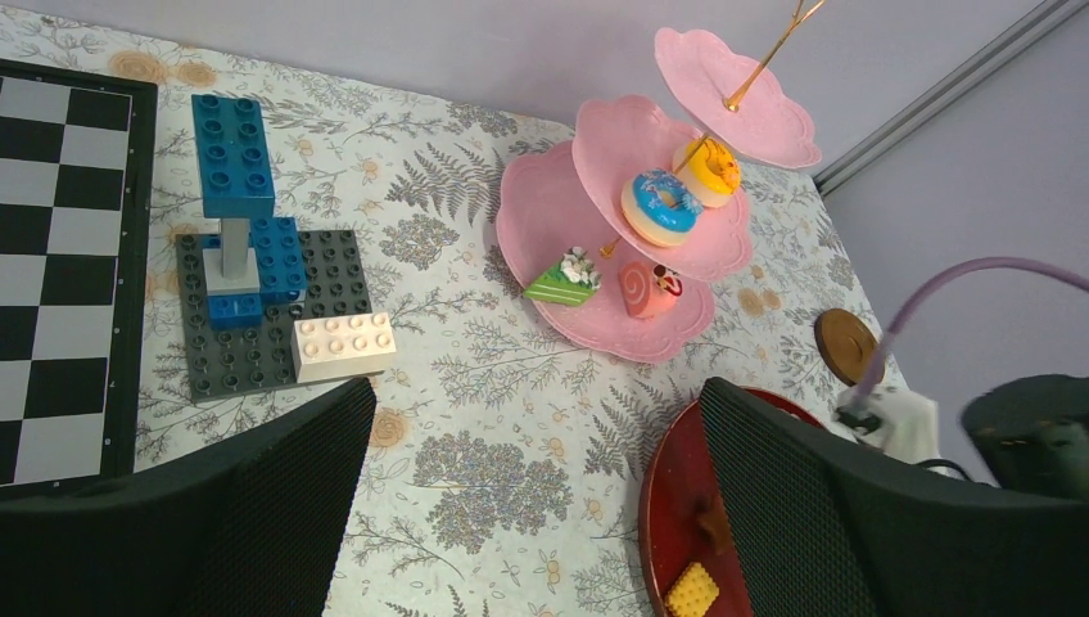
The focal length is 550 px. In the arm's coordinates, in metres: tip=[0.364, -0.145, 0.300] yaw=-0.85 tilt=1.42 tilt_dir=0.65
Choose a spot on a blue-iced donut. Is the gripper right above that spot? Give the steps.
Blue-iced donut: pixel (659, 205)
Spot straight below the gripper: (359, 535)
Gap right in the picture ≈ 0.169 m
Gap up in the picture ≈ 0.241 m
Picture right, in the arm's axes = (cos(yaw), sin(yaw)) = (cos(-0.85), sin(-0.85)) = (0.660, -0.751)
Picture up, in the arm's axes = (-sin(yaw), cos(yaw)) = (0.751, 0.660)
Move = gap right · picture right + gap up · picture up = 0.169 · (0.660, -0.751) + 0.241 · (0.751, 0.660) = (0.293, 0.032) m
Goal = tip + move = (0.364, -0.145) + (0.293, 0.032) = (0.657, -0.113) m
Length of the move = √(0.293² + 0.032²) = 0.295 m
Lined up (within 0.02 m)? 0.295 ≥ 0.02, so no
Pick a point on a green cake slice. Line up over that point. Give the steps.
Green cake slice: pixel (569, 282)
Spot straight below the gripper: (359, 535)
Gap right in the picture ≈ 0.140 m
Gap up in the picture ≈ 0.218 m
Picture right, in the arm's axes = (cos(yaw), sin(yaw)) = (cos(-0.85), sin(-0.85)) = (0.660, -0.751)
Picture up, in the arm's axes = (-sin(yaw), cos(yaw)) = (0.751, 0.660)
Move = gap right · picture right + gap up · picture up = 0.140 · (0.660, -0.751) + 0.218 · (0.751, 0.660) = (0.256, 0.039) m
Goal = tip + move = (0.364, -0.145) + (0.256, 0.039) = (0.620, -0.106) m
Length of the move = √(0.256² + 0.039²) = 0.259 m
Lined up already (within 0.02 m)? 0.259 ≥ 0.02, so no
